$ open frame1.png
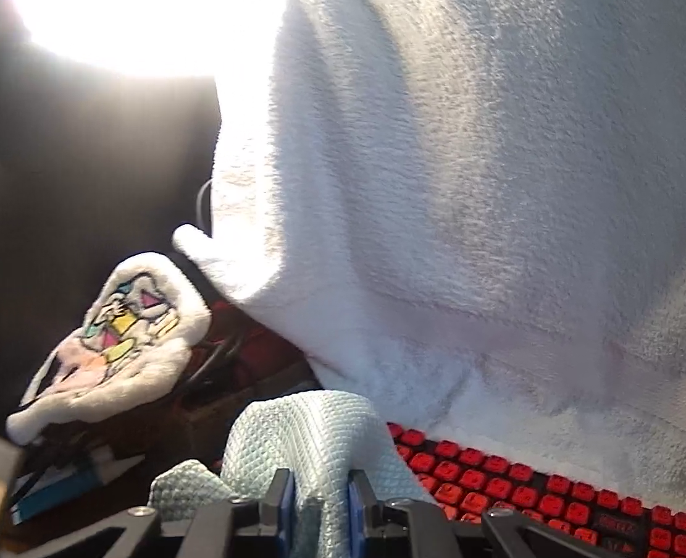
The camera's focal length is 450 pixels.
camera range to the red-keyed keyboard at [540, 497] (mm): 248
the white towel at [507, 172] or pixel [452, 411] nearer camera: white towel at [507, 172]
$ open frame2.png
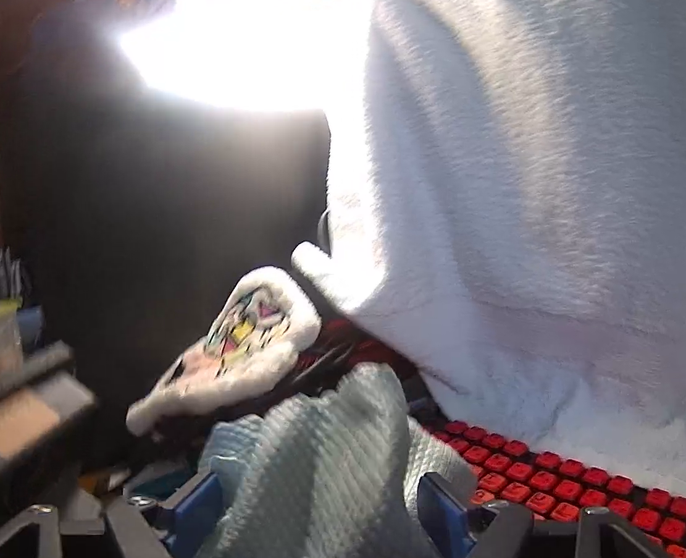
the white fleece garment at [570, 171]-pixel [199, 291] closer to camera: white fleece garment at [570, 171]
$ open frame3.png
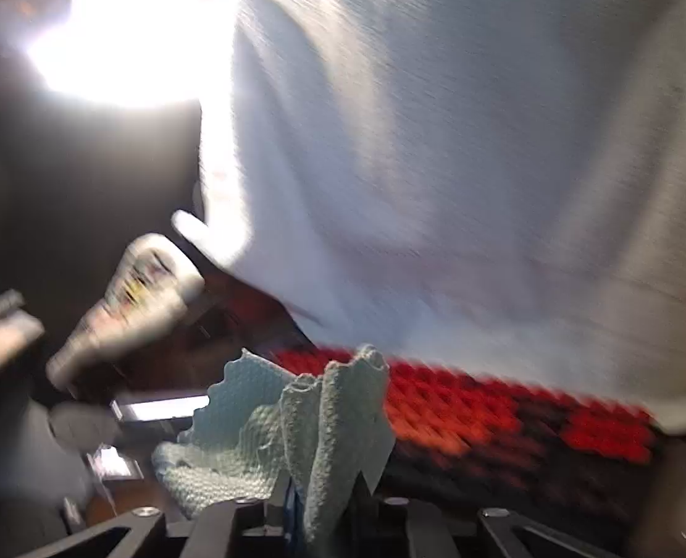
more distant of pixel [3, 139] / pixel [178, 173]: pixel [178, 173]
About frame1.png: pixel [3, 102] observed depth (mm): 275
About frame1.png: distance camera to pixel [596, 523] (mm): 217
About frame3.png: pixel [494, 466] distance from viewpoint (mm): 232
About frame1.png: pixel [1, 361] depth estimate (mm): 298
